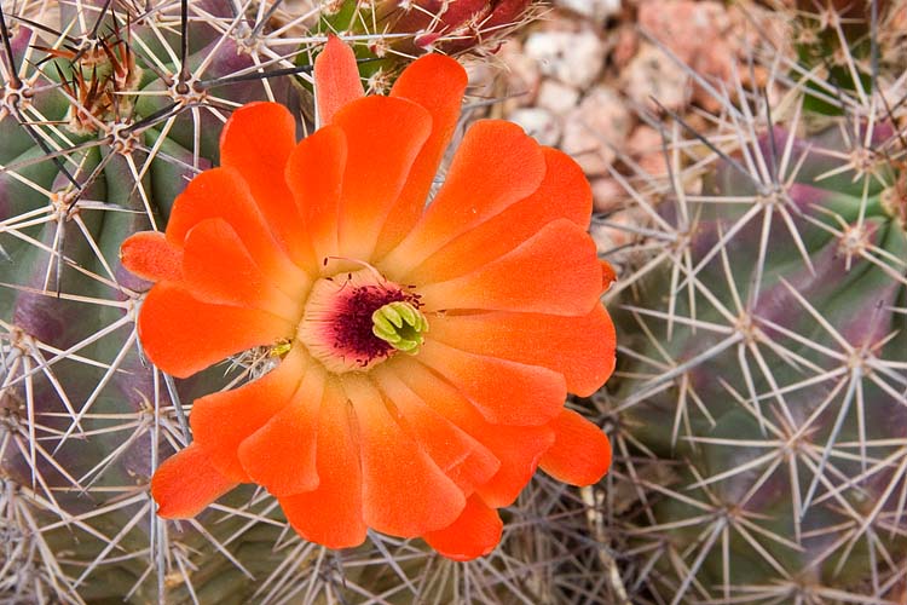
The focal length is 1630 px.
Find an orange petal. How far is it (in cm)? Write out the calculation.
Pixel: (444, 111)
Edges: (383, 254), (444, 56)
Size in pixels = √((444 − 383)² + (254 − 56)²) = 207 px
Real size ≈ 2.6 cm
Distance = focal length × real size / size in pixels = 1630 × 2.6 / 207 = 20.5 cm
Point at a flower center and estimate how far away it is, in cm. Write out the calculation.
Pixel: (359, 321)
Edges: (299, 326), (423, 316)
Size in pixels = √((423 − 299)² + (326 − 316)²) = 124 px
Real size ≈ 1.6 cm
Distance = focal length × real size / size in pixels = 1630 × 1.6 / 124 = 21.0 cm
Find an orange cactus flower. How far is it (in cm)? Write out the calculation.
Pixel: (382, 313)
Edges: (273, 103), (491, 549)
Size in pixels = √((491 − 273)² + (549 − 103)²) = 496 px
Real size ≈ 6.2 cm
Distance = focal length × real size / size in pixels = 1630 × 6.2 / 496 = 20.4 cm
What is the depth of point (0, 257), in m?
0.224
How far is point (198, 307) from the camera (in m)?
0.192
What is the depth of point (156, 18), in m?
0.224
